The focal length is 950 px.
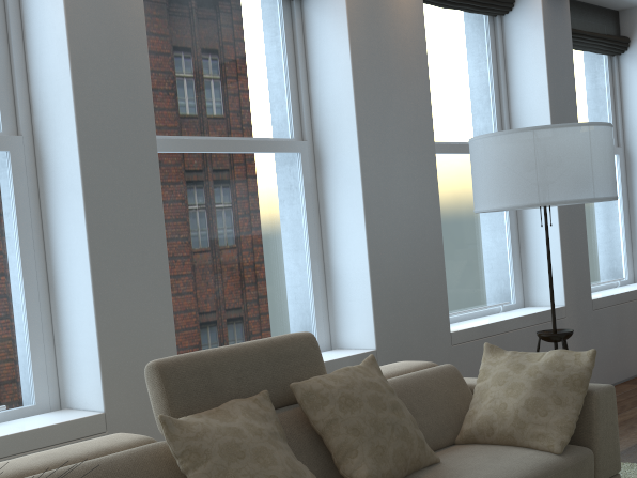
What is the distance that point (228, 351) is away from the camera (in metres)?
3.38

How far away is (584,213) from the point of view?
691cm

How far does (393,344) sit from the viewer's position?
522cm

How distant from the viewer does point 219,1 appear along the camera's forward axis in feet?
16.2

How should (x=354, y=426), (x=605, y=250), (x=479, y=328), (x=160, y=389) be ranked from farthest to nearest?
(x=605, y=250), (x=479, y=328), (x=354, y=426), (x=160, y=389)

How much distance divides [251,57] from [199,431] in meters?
2.62

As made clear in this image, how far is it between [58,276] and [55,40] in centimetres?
97

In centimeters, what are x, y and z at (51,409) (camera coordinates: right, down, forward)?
(-114, 73, 402)

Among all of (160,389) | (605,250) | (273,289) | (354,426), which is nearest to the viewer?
(160,389)

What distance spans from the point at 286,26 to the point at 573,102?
2.58 meters

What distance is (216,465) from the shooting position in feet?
9.59

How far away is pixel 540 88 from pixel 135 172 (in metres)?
3.61

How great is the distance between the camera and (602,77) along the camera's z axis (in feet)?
26.4

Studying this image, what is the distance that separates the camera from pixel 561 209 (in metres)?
6.67

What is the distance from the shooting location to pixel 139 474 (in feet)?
9.53

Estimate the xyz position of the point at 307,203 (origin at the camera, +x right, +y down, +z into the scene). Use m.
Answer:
(-0.06, -0.19, 5.26)

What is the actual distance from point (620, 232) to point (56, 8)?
18.4 feet

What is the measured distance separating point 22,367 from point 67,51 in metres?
1.31

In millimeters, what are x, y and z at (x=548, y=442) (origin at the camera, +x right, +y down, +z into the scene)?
(903, 797, 3691)

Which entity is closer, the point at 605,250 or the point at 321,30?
the point at 321,30

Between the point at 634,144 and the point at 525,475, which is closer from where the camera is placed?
the point at 525,475

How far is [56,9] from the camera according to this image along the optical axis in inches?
152

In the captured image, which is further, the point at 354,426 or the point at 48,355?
the point at 48,355
